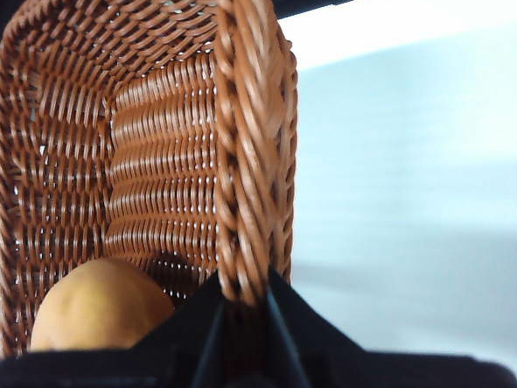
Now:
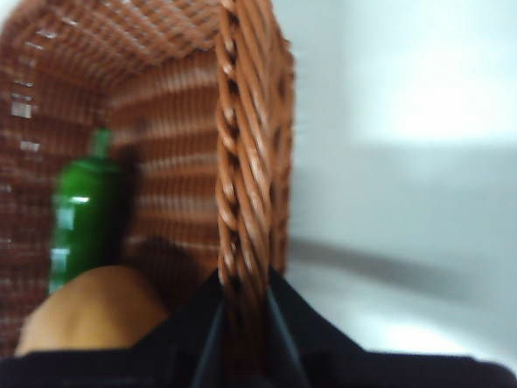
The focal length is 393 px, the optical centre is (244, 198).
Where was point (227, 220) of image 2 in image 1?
moved
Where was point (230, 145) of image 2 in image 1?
moved
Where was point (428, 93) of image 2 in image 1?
[383, 253]
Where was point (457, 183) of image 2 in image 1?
[396, 308]
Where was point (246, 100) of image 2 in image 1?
moved
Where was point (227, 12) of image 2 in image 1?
moved
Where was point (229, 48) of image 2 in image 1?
moved
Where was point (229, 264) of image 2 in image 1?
moved
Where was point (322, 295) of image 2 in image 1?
hidden
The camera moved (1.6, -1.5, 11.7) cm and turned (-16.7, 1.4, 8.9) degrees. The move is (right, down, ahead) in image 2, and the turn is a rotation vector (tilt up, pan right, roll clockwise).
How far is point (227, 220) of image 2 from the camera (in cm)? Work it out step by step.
Match in image 1: it moved, so can't triangulate
Depth by eye ≈ 10.7 cm
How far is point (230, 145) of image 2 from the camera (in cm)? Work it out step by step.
Match in image 1: it moved, so can't triangulate
Depth by eye ≈ 10.8 cm
